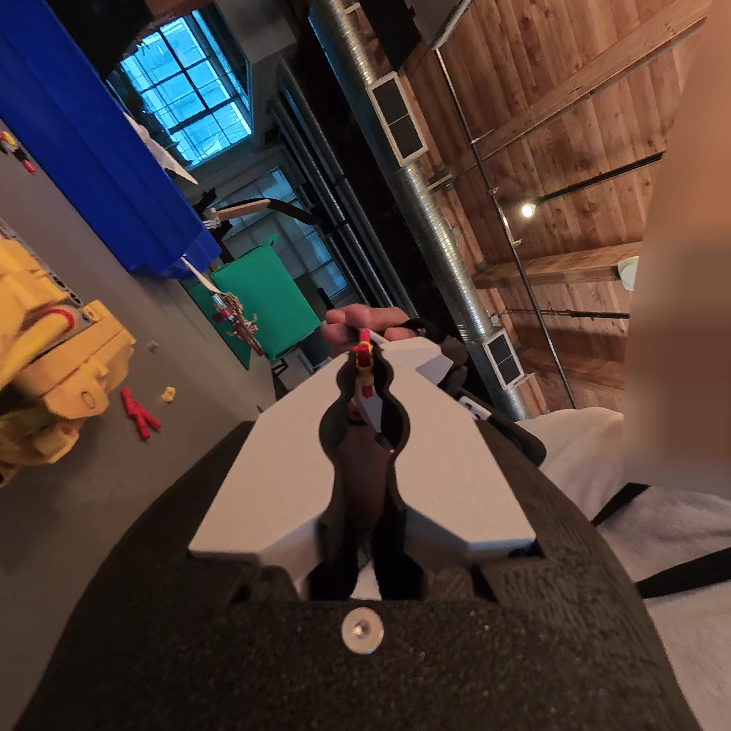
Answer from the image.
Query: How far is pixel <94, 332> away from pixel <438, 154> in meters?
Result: 4.76 metres
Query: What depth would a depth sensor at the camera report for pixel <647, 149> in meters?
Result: 2.41 metres
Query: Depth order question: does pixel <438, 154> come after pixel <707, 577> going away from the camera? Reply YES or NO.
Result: YES
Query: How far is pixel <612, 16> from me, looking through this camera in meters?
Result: 2.21 metres
